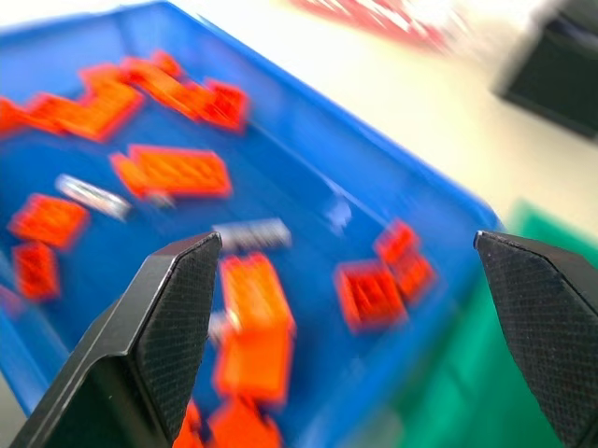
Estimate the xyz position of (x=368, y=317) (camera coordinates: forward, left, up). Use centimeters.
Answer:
(20.2, -4.1, -5.2)

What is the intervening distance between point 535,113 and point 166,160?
14.42 inches

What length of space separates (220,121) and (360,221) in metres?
0.13

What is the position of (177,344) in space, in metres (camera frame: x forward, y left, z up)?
(0.070, 0.022, -0.023)

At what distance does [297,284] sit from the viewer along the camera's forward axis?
0.22m

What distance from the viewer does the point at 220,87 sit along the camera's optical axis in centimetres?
29.5

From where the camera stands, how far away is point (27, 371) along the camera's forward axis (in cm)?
14.2

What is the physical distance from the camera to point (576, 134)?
0.37 meters

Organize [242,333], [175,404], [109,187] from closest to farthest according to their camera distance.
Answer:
[175,404]
[242,333]
[109,187]

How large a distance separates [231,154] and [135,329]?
228 millimetres

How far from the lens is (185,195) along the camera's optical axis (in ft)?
0.82

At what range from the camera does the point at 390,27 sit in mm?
443

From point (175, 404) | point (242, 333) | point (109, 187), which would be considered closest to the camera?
point (175, 404)

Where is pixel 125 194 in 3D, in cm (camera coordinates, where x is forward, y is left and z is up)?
(24.2, 11.1, 1.9)

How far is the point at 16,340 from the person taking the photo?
156 mm

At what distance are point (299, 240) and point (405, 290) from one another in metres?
0.07

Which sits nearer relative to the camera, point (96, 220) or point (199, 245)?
point (199, 245)

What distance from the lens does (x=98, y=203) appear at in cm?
23.3

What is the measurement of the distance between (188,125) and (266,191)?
8.9 cm

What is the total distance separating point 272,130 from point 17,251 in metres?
0.19

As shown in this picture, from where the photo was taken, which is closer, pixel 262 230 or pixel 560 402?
pixel 560 402

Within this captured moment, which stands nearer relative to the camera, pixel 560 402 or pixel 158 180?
pixel 560 402

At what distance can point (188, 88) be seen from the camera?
0.979 ft
